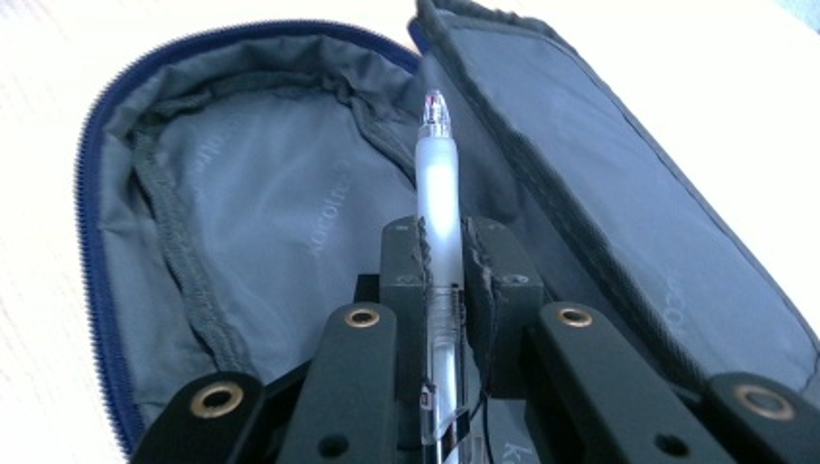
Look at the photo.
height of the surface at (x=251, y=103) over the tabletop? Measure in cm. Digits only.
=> 2.0
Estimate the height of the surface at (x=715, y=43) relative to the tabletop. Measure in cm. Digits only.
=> 0.0
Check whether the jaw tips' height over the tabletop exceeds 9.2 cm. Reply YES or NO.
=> NO
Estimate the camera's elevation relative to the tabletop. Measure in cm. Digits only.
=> 15.0
